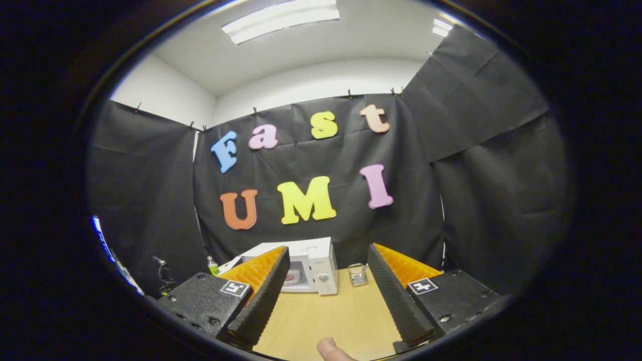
> Q: distance between pixel column 252, row 139 and pixel column 269, row 153? In mm, please. Use a full sentence.
The straight-line distance between pixel column 252, row 139 and pixel column 269, row 153 is 224mm.
> What distance separates pixel column 378, row 85 from the camera? In mm, please. Use a full sentence.
The camera sees pixel column 378, row 85 at a depth of 1238mm.
> how far apart pixel column 378, row 85 and pixel column 315, row 117
In mm, please. Use a full sentence.
The Euclidean distance from pixel column 378, row 85 to pixel column 315, row 117 measures 803mm.
> Can you measure pixel column 212, row 178 to pixel column 201, row 231? In mm, please. Use a full sentence.
Taking depth into account, pixel column 212, row 178 and pixel column 201, row 231 are 533mm apart.
> Tell me how far into the scene pixel column 252, row 139 sits, measured from the camera. In mm, please. Use a full sentence.
Along the camera's viewing axis, pixel column 252, row 139 is 1169mm out.
> From the camera, how far is pixel column 201, row 231? In mm, please. Use a full sentence.
Looking through the camera, pixel column 201, row 231 is about 1047mm away.
